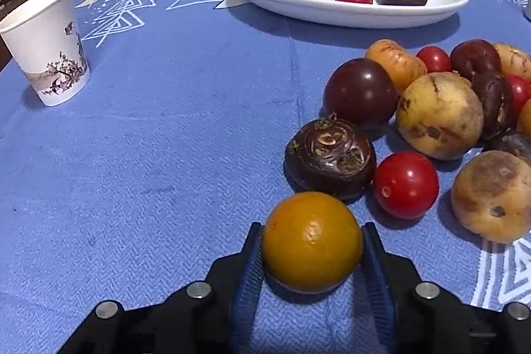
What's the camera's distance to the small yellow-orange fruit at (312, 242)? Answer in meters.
0.097 m
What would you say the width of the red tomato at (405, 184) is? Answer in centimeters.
3.0 cm
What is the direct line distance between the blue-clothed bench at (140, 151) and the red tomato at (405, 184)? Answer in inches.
5.6 in
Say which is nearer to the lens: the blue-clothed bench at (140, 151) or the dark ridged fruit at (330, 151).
the dark ridged fruit
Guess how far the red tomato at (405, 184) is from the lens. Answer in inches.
4.9 in
